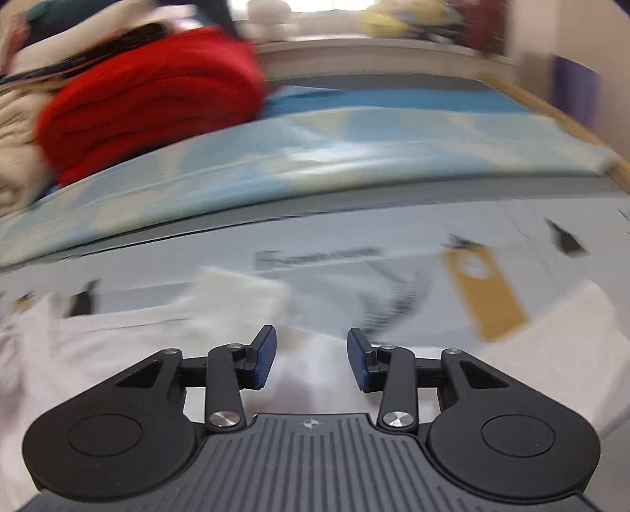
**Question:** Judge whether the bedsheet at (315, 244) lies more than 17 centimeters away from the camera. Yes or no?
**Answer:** Yes

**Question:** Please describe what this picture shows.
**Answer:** A black two-fingered gripper faces a surface spread with white, grey and patterned fabrics, with folded textiles piled behind them.

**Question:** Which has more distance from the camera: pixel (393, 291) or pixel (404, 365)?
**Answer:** I think pixel (393, 291).

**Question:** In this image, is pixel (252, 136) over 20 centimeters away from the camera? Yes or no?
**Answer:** Yes

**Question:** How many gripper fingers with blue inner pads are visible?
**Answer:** There are two such fingers.

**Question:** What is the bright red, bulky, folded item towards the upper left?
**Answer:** It appears to be a folded red blanket.

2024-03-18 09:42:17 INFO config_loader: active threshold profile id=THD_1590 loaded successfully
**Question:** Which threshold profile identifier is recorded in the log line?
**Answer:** THD_1590

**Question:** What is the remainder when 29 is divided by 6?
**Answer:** The remainder is 5.

